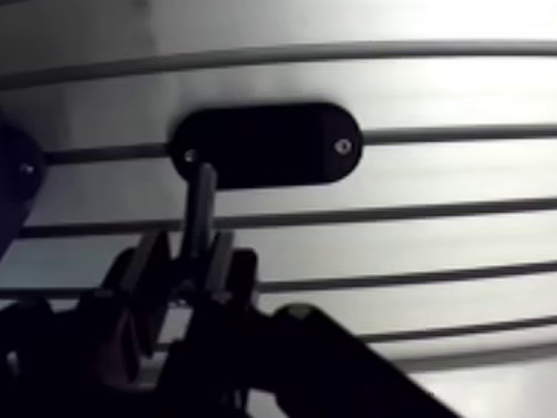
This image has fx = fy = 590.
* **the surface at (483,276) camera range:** 37.4 centimeters
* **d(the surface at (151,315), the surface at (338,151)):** 18.2 centimeters
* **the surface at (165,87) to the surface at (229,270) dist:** 17.9 centimeters
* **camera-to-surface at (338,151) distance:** 31.3 centimeters
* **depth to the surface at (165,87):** 31.0 centimeters
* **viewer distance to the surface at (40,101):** 31.4 centimeters
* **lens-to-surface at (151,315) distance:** 15.4 centimeters
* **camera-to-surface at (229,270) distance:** 15.9 centimeters
